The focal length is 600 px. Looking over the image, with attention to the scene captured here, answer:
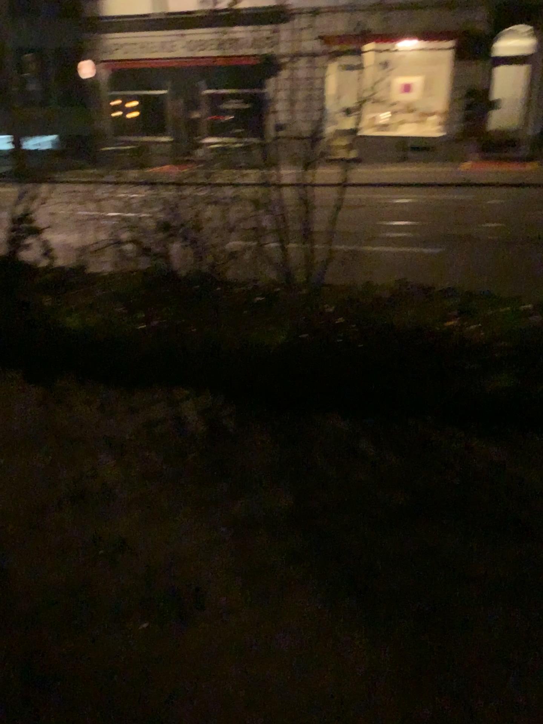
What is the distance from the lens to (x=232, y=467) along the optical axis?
2830 mm

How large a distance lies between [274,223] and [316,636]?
280cm

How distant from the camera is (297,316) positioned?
4.16 m

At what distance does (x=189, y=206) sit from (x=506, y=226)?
2031 mm

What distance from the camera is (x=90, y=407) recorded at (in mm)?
3496

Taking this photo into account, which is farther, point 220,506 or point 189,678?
point 220,506

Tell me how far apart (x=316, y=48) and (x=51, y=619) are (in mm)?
3369

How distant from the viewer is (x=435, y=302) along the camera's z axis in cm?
403

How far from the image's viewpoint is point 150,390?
370 centimetres

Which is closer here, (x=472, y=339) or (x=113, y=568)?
(x=113, y=568)

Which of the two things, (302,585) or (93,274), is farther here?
(93,274)

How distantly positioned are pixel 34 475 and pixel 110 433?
0.50 metres

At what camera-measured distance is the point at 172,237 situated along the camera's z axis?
406 centimetres

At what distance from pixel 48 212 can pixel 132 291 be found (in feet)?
2.68

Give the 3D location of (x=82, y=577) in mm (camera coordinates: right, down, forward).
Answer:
(-676, 800, 2148)

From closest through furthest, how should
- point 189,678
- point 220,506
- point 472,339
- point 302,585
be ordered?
point 189,678, point 302,585, point 220,506, point 472,339

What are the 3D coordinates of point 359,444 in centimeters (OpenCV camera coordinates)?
(44, 45, 298)

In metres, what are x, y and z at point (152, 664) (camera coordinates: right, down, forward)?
(-0.35, 0.92, 1.77)

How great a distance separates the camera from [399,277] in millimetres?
4199

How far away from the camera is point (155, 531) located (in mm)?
2377

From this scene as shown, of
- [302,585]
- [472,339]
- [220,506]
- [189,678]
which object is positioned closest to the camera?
[189,678]

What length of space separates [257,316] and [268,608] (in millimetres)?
2434

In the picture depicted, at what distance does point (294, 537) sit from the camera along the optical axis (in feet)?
7.63
